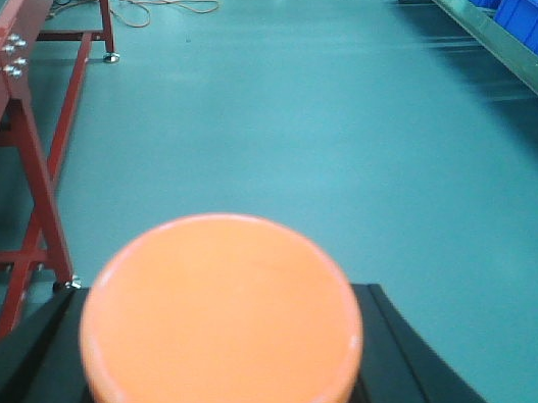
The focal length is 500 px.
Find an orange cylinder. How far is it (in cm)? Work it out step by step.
Pixel: (221, 332)
Opposite edges: (81, 328), (360, 328)
Apparent span = 360 - 81 = 279 px
Actual span ~ 4.8 cm
Depth = focal length * actual span / apparent span = 500 * 4.8 / 279 = 8.6 cm
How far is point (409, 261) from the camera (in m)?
1.492
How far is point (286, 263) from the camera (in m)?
0.097
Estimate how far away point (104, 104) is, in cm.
206.1
